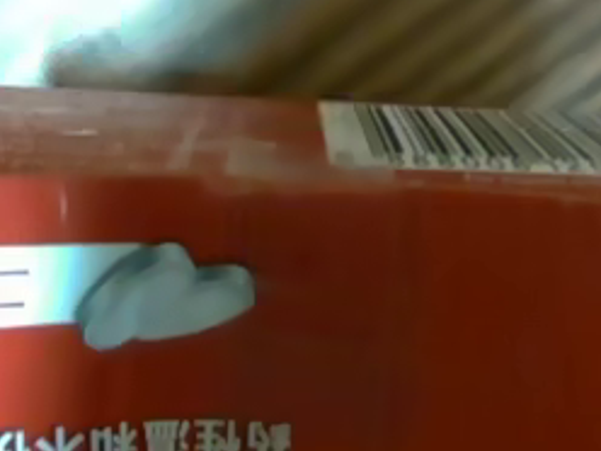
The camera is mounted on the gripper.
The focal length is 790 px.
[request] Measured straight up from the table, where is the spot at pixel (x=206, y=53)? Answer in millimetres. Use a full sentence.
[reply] Measured up from the table, the spot at pixel (x=206, y=53) is at 0mm.
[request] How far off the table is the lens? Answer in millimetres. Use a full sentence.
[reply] The lens's height over the table is 96mm.
